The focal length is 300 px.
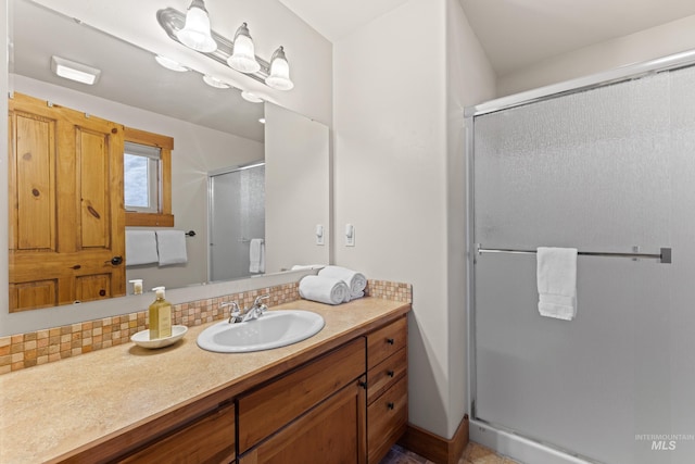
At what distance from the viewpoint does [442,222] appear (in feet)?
5.07

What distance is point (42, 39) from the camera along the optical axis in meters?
0.96

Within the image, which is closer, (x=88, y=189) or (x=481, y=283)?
(x=88, y=189)

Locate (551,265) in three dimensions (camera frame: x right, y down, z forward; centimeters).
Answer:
(102, 17, 150)

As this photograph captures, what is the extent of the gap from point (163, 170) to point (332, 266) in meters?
1.04

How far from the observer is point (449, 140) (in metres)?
1.56

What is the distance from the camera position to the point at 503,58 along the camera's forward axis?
2.26 m

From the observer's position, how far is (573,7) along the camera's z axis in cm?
172

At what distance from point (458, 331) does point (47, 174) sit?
1879mm

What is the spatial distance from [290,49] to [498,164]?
135 centimetres

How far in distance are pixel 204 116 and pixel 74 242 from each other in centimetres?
73

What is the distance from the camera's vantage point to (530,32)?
195cm

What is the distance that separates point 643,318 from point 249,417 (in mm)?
1673

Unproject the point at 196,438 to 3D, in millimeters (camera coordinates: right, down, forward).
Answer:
(-378, 515, 751)

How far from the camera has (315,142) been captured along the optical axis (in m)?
1.94

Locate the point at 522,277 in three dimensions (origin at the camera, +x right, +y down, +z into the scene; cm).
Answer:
(93, 24, 160)

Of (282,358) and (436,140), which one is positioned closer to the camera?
(282,358)

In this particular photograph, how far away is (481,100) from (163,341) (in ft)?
7.45

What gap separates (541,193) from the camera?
156 cm

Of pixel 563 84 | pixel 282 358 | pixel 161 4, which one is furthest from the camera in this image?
pixel 563 84

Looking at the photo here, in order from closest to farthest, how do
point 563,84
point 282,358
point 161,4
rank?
point 282,358 → point 161,4 → point 563,84

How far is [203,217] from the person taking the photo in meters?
1.38

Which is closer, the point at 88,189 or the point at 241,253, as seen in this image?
the point at 88,189
